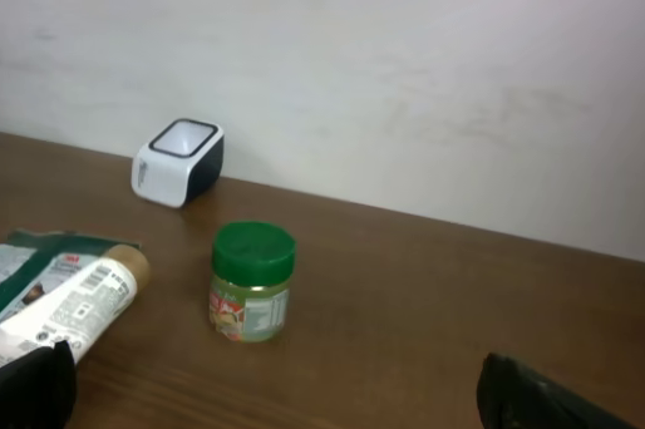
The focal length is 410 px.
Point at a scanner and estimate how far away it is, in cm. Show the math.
Position in the image: (177, 161)
Edges: (137, 154), (220, 171)
Span in the image = √((220 − 137)² + (171 − 154)²) = 85 px
Actual span ≈ 12.0 cm
Depth = focal length × actual span / span in the image = 410 × 12.0 / 85 = 57.9 cm
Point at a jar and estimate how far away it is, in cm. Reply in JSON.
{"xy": [252, 281], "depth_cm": 30.7}
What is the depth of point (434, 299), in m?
0.425
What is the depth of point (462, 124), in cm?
54.3
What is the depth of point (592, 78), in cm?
48.4
